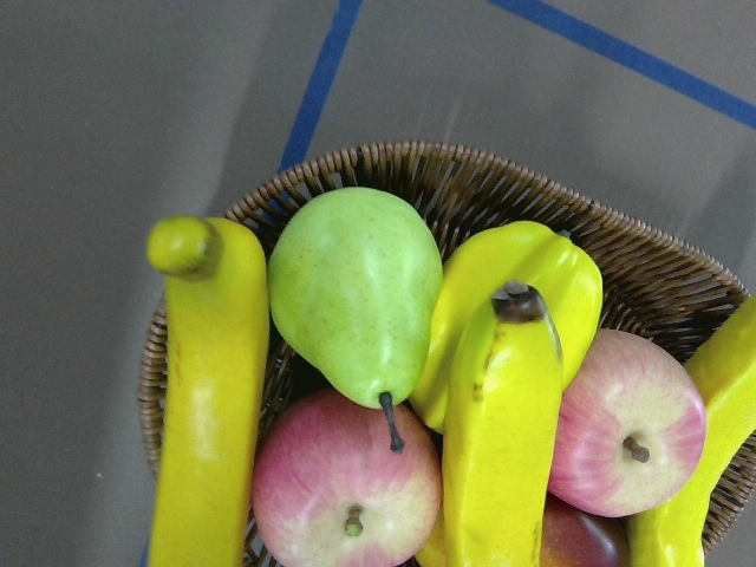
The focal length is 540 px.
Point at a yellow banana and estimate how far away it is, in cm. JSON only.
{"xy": [210, 260], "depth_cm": 15.7}
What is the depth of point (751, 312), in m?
0.236
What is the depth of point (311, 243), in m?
0.203
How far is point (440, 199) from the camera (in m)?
0.250
